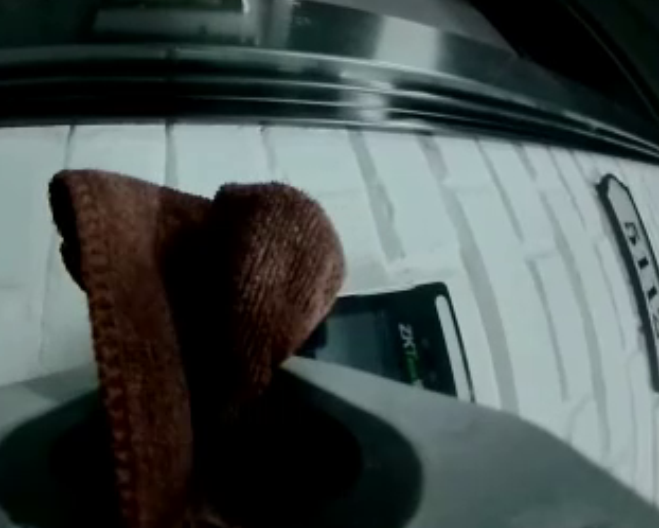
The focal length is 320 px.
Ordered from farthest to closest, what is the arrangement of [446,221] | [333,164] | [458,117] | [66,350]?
1. [458,117]
2. [446,221]
3. [333,164]
4. [66,350]

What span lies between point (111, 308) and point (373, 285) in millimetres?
150

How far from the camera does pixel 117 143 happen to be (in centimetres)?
14.5

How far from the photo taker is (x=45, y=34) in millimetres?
101

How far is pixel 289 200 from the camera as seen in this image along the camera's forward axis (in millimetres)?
80

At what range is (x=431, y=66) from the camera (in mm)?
223

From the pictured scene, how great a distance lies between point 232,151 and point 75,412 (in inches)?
6.17

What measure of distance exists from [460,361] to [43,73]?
27.2 centimetres

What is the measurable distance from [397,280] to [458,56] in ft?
0.672

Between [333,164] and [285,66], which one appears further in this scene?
[333,164]

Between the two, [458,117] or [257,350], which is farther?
[458,117]

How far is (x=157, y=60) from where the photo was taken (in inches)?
5.30

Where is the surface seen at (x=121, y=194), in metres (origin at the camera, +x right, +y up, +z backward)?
(-0.050, 0.016, -0.066)

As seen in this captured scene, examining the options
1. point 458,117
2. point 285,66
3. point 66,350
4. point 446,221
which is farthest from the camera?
point 458,117

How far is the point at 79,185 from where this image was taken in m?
0.058

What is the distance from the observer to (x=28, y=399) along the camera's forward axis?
5.1 centimetres

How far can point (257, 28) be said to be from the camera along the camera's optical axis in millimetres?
164

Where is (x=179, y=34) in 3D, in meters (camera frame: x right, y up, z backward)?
(-0.079, 0.131, -0.138)

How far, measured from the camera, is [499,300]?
0.231m

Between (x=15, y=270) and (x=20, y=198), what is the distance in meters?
0.041

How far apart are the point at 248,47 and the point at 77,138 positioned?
0.118 meters

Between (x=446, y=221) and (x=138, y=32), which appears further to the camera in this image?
(x=446, y=221)

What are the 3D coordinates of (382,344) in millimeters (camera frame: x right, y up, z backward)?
(24, -36, -152)
